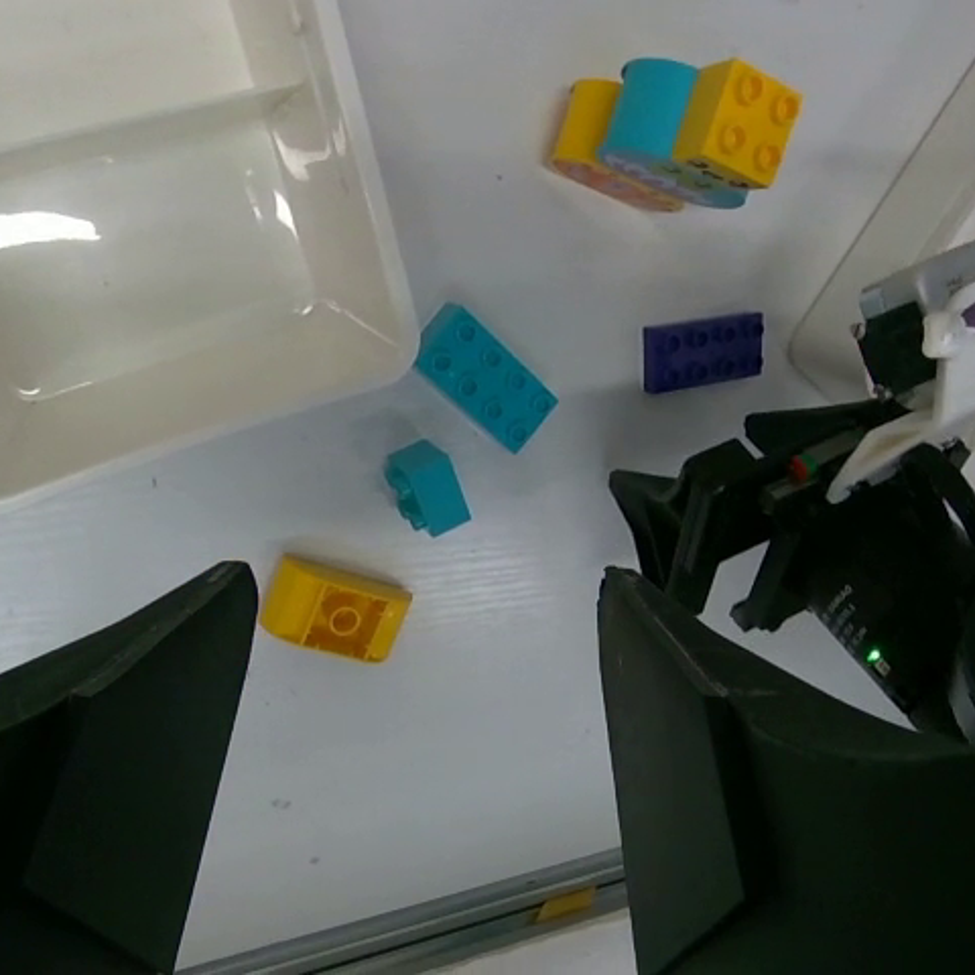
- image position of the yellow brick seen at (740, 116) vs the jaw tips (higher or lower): higher
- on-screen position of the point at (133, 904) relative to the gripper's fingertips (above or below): below
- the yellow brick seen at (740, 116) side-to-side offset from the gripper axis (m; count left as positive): -0.102
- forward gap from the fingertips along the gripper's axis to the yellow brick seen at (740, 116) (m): 0.182
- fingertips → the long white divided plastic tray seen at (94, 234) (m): 0.215
